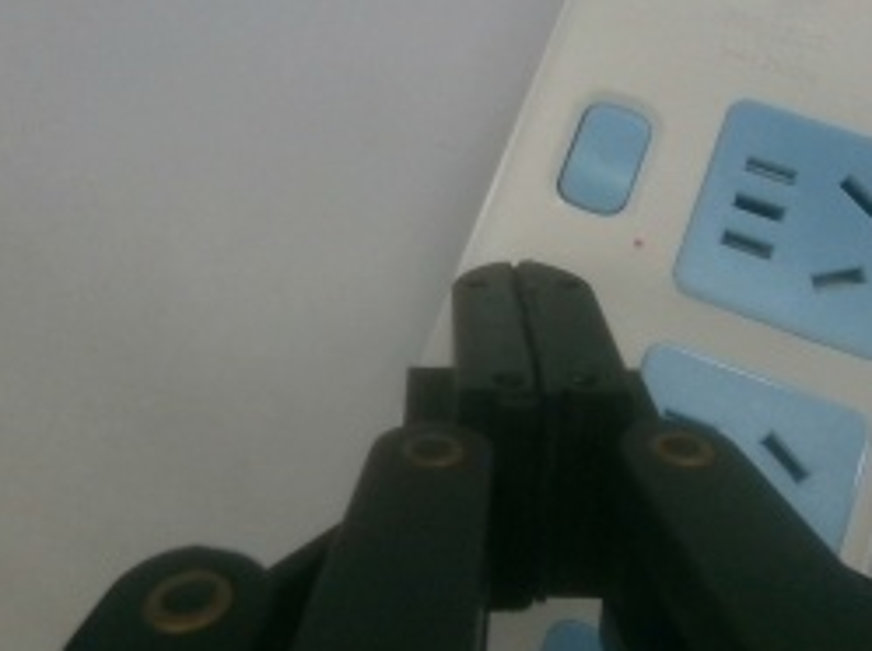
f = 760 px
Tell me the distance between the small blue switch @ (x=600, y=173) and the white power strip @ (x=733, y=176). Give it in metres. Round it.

0.02 metres

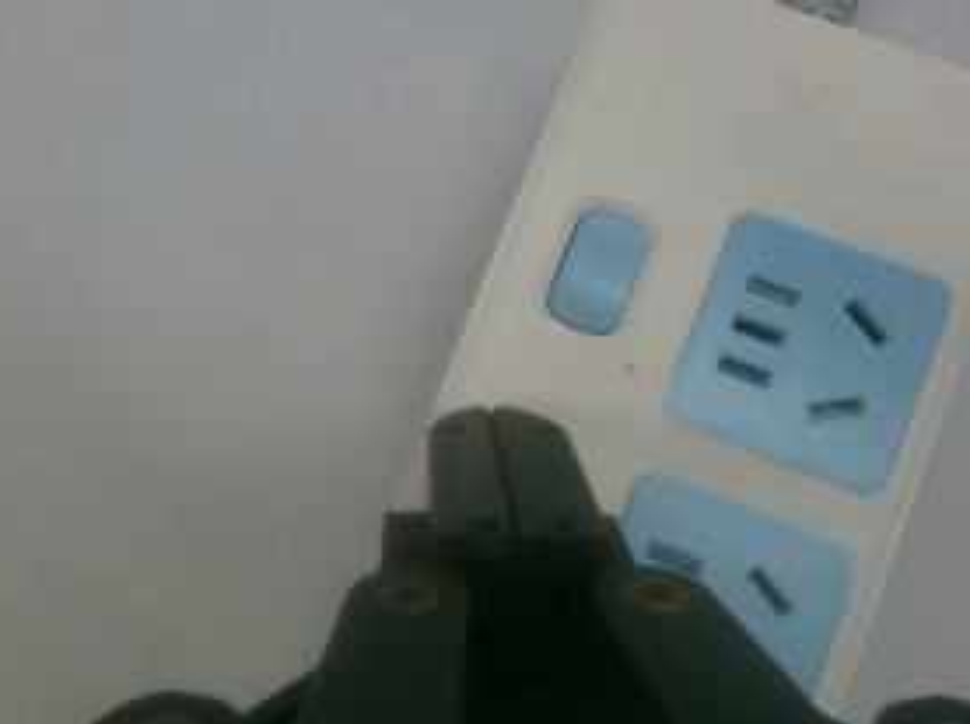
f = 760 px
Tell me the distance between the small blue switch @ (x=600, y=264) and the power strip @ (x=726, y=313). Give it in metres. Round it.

0.02 metres

